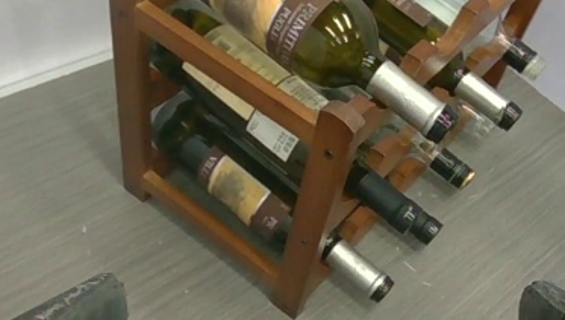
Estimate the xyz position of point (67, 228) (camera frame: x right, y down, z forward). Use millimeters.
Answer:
(-213, 69, 667)

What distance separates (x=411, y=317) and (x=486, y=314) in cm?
8.4

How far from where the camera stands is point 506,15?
0.78 meters

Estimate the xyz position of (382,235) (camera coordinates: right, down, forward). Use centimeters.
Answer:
(11.1, 8.4, 71.2)

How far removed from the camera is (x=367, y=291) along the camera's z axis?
627 mm

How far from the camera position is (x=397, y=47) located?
2.211ft

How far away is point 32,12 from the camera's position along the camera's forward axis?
2.505ft

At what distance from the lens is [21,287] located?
618 mm

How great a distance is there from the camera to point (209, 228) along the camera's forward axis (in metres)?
0.64

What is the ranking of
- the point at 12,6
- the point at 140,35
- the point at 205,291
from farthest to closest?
the point at 12,6 → the point at 205,291 → the point at 140,35

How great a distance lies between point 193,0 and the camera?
0.59m

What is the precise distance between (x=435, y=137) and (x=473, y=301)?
0.28m

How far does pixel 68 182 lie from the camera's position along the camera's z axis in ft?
2.31

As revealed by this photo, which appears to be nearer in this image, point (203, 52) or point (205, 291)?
point (203, 52)

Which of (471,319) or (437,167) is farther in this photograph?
(437,167)

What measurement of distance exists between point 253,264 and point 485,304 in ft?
0.83

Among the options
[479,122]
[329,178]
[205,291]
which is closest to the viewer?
[329,178]

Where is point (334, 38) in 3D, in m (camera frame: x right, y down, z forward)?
(0.038, -0.086, 0.475)

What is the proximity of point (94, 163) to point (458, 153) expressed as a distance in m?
0.43

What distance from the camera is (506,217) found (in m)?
0.75

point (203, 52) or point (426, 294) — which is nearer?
point (203, 52)

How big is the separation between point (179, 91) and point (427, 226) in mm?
287

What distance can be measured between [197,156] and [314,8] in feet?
0.79
